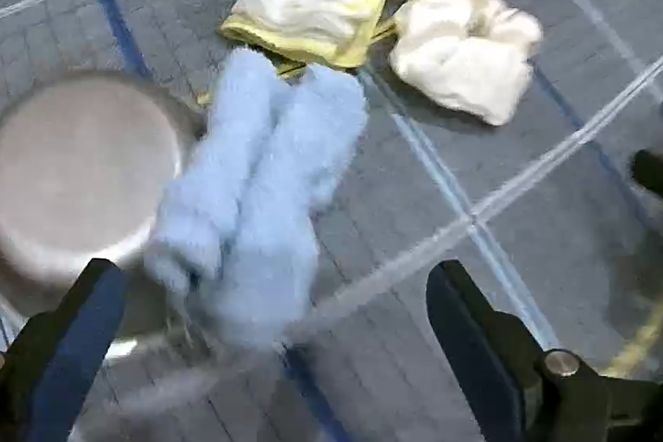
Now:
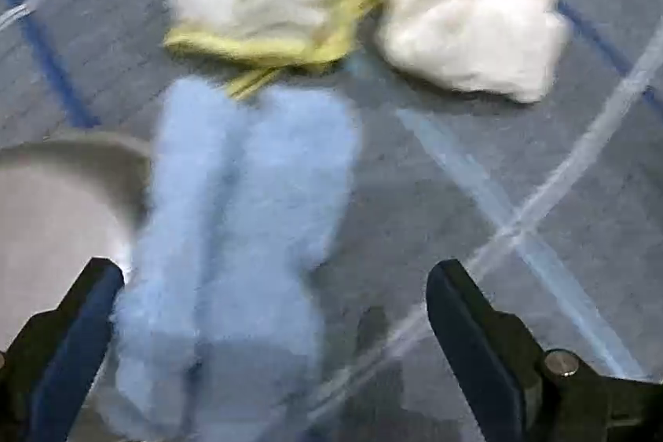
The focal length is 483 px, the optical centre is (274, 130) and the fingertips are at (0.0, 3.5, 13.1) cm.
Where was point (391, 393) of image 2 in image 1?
[362, 331]
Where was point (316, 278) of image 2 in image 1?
[316, 222]
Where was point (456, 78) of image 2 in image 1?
[440, 96]
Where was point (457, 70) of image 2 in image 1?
[442, 89]
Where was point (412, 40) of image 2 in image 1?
[412, 61]
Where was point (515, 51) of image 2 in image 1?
[489, 84]
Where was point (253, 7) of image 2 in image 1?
[299, 12]
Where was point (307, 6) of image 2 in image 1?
[341, 20]
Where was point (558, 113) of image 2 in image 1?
[516, 141]
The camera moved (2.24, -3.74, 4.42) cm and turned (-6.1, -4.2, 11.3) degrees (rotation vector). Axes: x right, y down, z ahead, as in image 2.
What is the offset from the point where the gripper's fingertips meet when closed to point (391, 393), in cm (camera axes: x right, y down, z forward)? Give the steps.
Match in image 1: (362, 331)
Lens distortion: too large to triangulate
Depth by eye ≈ 14.2 cm
Right of the camera ≈ 3.9 cm
Down from the camera ≈ 8.9 cm
Offset = (right, down, depth) − fingertips = (3.9, 8.9, 14.2) − (0.0, 3.5, 13.1) = (3.9, 5.4, 1.1) cm
Between the fingers? no
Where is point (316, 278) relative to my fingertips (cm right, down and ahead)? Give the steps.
Match in image 1: (316, 222)
Lens distortion: small
Without the rotation = (316, 222) rotated by (6.1, 4.2, -11.3) degrees = (363, 157)
Disparity in y = 157 − 278 = -121 px
Pixels from centre = 157 − 130 = 27 px
Depth = (focal length × move down − pixels from centre × move ahead) ÷ disparity = (483 × (-3.74) − 27 × 4.42) ÷ (-121) = (-1806.42 − 119.34) ÷ (-121) = -1925.76 ÷ (-121) = 15.9 cm
Right of the camera ≈ 1.5 cm
Down from the camera ≈ 5.1 cm
Offset = (right, down, depth) − fingertips = (1.5, 5.1, 15.9) − (0.0, 3.5, 13.1) = (1.5, 1.6, 2.8) cm
Between the fingers? no
